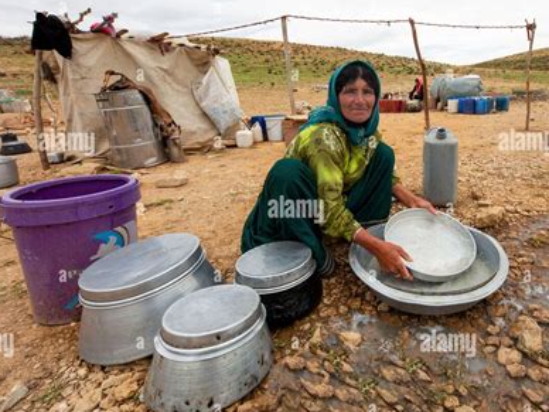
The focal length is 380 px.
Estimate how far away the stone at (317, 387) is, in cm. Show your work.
Endpoints: (301, 386), (334, 390)
Actual size ≈ 13.3 cm
Apparent size = √((334 − 301)² + (390 − 386)²) = 33 px
Distance = focal length × actual size ÷ apparent size = 380 × 13.3 ÷ 33 = 153.2 cm
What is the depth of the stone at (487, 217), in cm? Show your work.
Endpoints: (473, 218), (506, 216)
Actual size ≈ 23.3 cm
Apparent size = √((506 − 473)² + (218 − 216)²) = 33 px
Distance = focal length × actual size ÷ apparent size = 380 × 23.3 ÷ 33 = 268.3 cm
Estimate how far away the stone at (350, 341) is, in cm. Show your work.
Endpoints: (339, 337), (361, 337)
Actual size ≈ 10.6 cm
Apparent size = 361 − 339 = 22 px
Distance = focal length × actual size ÷ apparent size = 380 × 10.6 ÷ 22 = 183.1 cm
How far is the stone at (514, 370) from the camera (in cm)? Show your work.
Endpoints: (505, 370), (526, 370)
Actual size ≈ 8.6 cm
Apparent size = 526 − 505 = 21 px
Distance = focal length × actual size ÷ apparent size = 380 × 8.6 ÷ 21 = 155.6 cm
